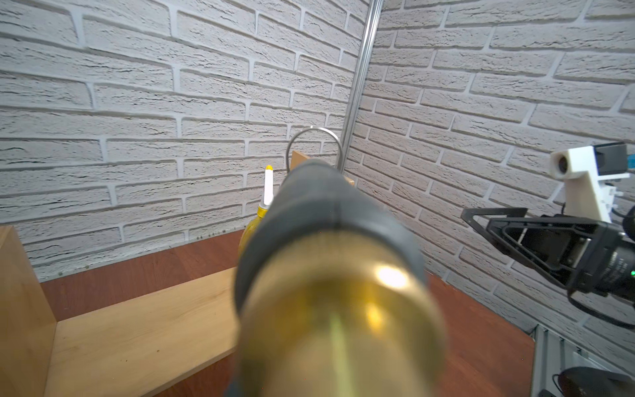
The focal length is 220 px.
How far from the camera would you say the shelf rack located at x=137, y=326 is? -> 31.9cm
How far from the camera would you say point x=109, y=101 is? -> 41.8cm
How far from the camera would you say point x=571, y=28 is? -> 45.6cm
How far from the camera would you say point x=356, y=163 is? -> 89.5cm
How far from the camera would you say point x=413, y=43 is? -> 67.0cm
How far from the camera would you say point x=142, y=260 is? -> 51.8cm
